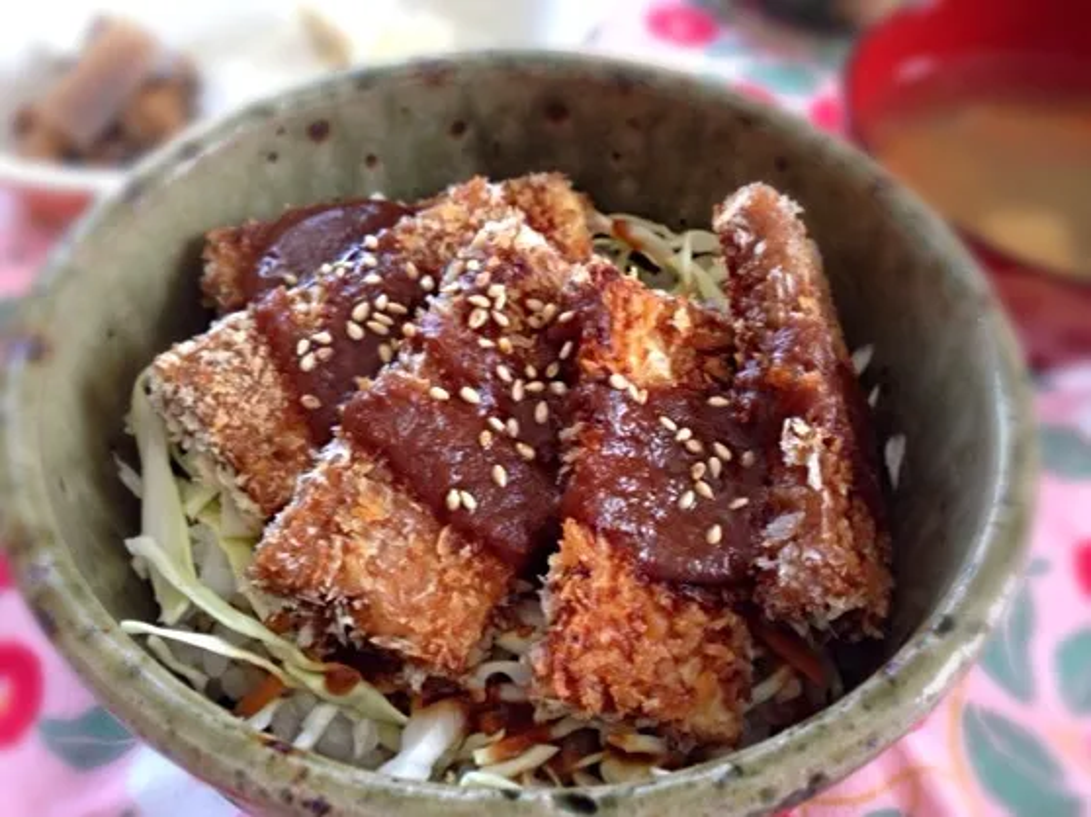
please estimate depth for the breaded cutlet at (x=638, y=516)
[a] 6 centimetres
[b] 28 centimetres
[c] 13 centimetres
b

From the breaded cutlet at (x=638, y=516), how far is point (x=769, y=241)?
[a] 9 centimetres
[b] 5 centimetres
b

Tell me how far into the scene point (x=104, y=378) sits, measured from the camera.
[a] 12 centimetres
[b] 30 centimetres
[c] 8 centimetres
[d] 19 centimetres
b

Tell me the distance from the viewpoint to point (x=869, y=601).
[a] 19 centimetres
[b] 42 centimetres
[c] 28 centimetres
c

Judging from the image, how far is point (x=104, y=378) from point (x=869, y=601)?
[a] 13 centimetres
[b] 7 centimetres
a

